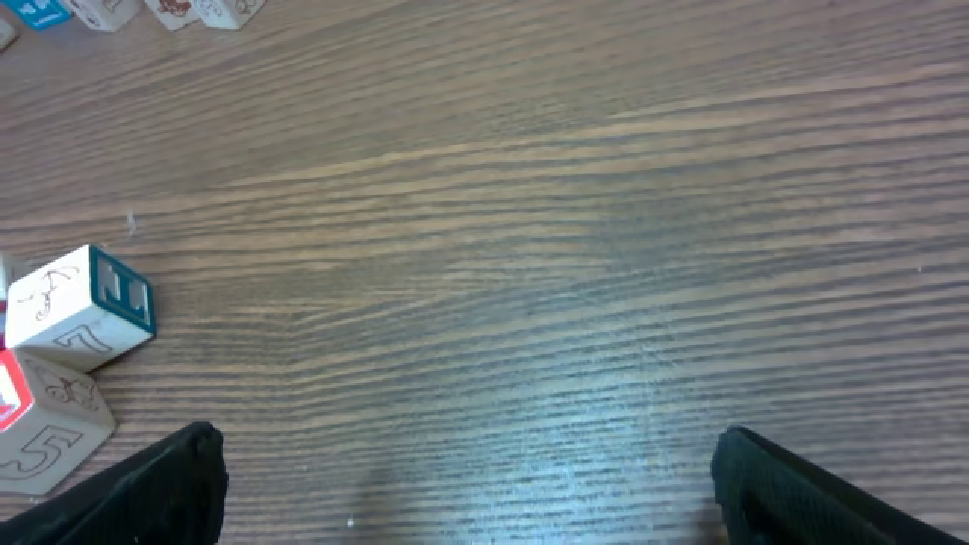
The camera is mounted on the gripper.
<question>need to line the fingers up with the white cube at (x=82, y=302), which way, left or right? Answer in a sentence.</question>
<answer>The lateral correction needed for the white cube at (x=82, y=302) is to the left.</answer>
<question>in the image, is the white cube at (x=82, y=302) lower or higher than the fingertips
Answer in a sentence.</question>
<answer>The white cube at (x=82, y=302) is higher in the image.</answer>
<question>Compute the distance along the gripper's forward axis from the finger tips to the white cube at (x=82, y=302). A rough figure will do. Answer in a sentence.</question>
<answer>The fingertips would draw level with the white cube at (x=82, y=302) after a forward move of 7 cm.</answer>
